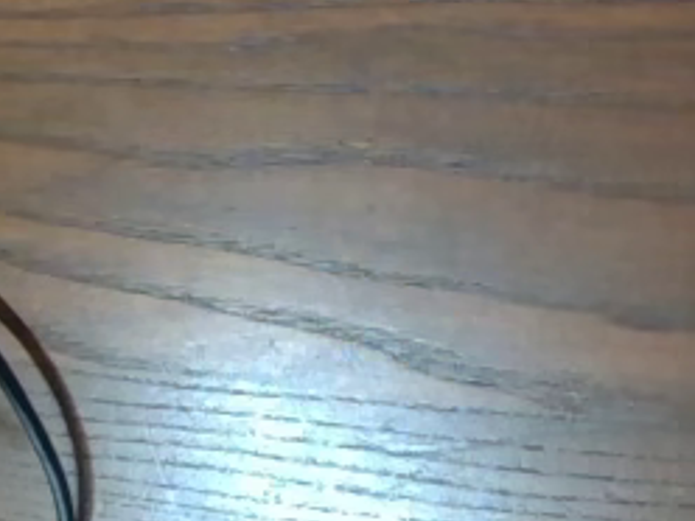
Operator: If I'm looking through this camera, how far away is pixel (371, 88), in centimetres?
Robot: 19.1 cm
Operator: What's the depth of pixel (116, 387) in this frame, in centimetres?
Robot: 22.0 cm
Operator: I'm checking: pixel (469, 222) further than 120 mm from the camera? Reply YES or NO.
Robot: YES
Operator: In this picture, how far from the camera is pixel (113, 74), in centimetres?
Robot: 19.7 cm
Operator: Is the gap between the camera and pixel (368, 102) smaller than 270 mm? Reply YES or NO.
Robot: YES
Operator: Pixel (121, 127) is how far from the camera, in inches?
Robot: 7.9 in
